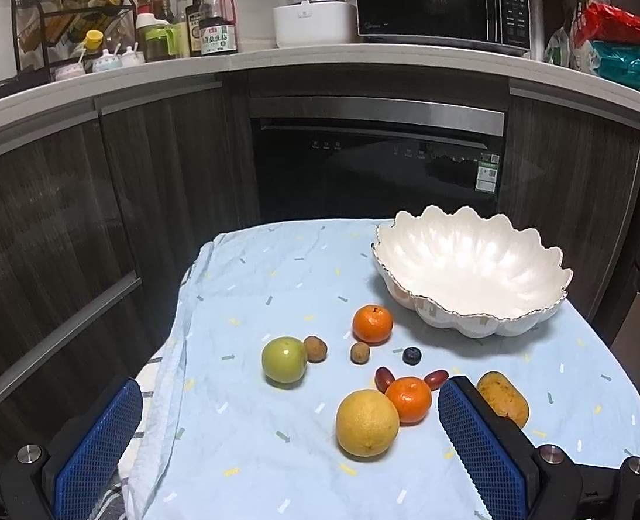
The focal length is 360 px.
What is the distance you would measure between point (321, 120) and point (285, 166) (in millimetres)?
156

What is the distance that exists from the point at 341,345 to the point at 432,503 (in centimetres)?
20.9

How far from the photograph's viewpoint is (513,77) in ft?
1.824

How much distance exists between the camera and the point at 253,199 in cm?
94.2

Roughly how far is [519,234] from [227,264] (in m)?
0.467

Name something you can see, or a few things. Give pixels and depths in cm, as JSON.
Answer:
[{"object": "white scalloped bowl", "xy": [473, 271], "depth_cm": 52.1}, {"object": "microwave", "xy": [441, 2], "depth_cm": 66.8}, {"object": "mango", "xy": [503, 396], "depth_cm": 28.6}, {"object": "built-in dishwasher", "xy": [377, 165], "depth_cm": 77.4}, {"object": "blueberry", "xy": [412, 355], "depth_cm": 37.4}, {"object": "green apple", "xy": [284, 360], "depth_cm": 33.5}]

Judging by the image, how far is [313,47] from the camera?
65.5 cm

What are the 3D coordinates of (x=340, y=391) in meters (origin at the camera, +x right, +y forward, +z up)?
(0.022, 0.346, -0.132)

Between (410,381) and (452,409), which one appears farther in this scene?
(410,381)

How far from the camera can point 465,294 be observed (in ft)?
1.542

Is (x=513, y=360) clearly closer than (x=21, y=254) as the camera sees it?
Yes

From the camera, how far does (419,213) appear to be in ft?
2.593

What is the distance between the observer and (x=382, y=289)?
1.633ft

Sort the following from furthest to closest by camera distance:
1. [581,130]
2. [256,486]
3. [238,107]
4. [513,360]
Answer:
1. [238,107]
2. [581,130]
3. [513,360]
4. [256,486]

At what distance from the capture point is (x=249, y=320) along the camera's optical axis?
0.439 m

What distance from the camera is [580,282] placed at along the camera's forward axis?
2.250 ft

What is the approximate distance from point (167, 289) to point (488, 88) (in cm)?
79.3

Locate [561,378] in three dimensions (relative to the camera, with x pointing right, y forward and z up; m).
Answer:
(0.282, 0.330, -0.131)
